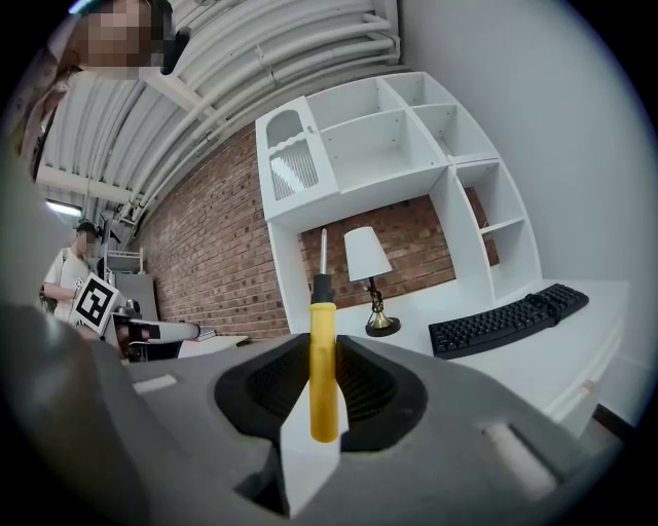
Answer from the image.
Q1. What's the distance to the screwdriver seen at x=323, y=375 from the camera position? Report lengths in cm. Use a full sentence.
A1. The screwdriver seen at x=323, y=375 has a depth from the camera of 9.7 cm.

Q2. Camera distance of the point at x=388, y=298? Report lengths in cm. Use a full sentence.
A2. The point at x=388, y=298 sits 73.0 cm from the camera.

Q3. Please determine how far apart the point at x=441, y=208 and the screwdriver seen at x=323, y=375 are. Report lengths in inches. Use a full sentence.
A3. The point at x=441, y=208 and the screwdriver seen at x=323, y=375 are 29.2 in apart.

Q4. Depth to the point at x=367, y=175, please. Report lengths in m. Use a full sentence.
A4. The distance between the lens and the point at x=367, y=175 is 0.710 m.

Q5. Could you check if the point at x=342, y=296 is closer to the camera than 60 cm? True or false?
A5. false

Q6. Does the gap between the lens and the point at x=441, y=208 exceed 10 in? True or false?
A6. true

